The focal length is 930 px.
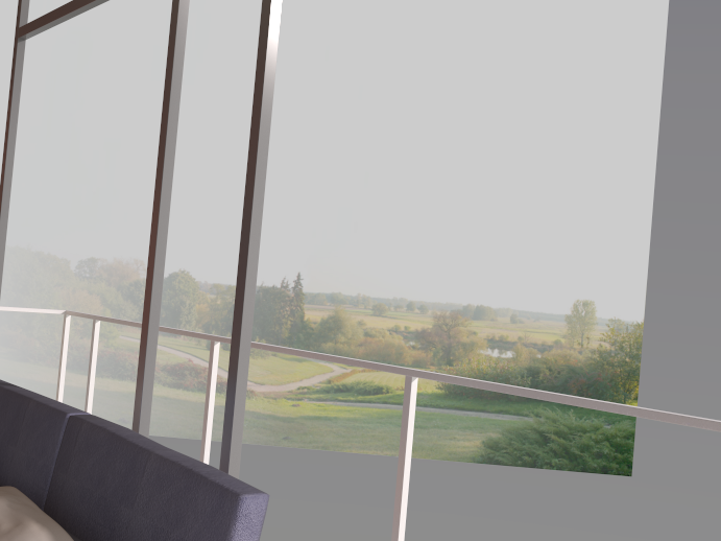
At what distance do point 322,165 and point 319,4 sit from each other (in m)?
3.85

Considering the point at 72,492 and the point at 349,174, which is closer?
the point at 72,492

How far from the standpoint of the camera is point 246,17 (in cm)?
2218

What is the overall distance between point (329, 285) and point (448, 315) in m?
2.90

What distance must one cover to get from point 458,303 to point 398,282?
4.97 ft

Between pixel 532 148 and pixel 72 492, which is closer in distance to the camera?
pixel 72 492

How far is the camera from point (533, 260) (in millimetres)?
21834

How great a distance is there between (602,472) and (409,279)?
643cm

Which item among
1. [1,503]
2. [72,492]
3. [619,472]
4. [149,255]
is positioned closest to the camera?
[1,503]

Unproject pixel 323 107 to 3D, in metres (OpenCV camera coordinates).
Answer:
(-0.86, -3.89, 22.07)

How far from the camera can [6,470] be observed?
99.9 inches

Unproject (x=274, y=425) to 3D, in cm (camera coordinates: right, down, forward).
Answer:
(-201, 365, 2184)

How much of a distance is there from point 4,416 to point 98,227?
66.1 ft

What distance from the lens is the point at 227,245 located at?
72.2 ft

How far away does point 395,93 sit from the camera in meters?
22.0

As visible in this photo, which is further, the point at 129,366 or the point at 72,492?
the point at 129,366

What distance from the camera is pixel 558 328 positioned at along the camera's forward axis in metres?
21.8

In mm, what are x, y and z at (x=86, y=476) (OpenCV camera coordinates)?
(-633, 476, 2154)

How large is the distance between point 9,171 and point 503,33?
19.1 m

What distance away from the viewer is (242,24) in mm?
22162

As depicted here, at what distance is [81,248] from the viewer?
72.4ft

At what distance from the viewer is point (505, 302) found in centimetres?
2181

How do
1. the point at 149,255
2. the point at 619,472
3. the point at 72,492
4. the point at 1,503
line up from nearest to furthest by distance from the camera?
the point at 1,503
the point at 72,492
the point at 149,255
the point at 619,472
